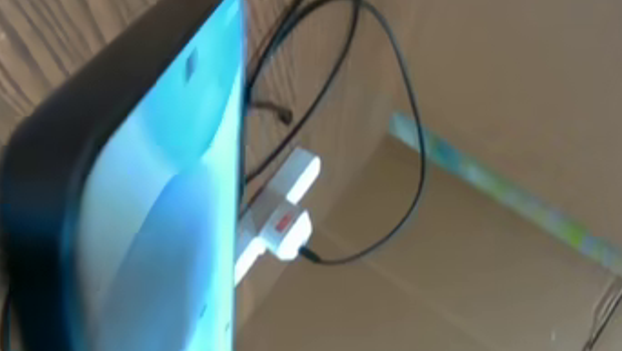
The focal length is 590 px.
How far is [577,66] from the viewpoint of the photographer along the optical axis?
2.286 feet

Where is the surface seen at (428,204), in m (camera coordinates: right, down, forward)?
(0.193, 0.050, 1.020)

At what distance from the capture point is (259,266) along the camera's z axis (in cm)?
77.9

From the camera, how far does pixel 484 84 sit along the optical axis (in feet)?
2.708

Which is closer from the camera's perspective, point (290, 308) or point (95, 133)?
point (95, 133)

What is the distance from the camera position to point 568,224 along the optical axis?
3.273 feet

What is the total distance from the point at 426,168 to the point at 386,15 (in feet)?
1.532

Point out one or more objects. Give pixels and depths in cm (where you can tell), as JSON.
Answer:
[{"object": "socket", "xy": [280, 211], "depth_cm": 56.6}, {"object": "phone", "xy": [146, 248]}]

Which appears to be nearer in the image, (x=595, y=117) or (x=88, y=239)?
(x=88, y=239)

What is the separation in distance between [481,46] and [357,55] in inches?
8.77

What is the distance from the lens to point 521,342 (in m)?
0.945

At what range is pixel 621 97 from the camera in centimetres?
69.6

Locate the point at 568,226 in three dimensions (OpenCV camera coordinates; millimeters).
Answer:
(412, 84, 1001)

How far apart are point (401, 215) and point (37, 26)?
0.846 meters

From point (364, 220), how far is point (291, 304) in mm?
187

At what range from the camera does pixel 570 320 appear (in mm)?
964

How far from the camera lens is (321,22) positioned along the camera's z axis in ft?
1.525

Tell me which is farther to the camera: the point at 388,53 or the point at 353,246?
the point at 353,246
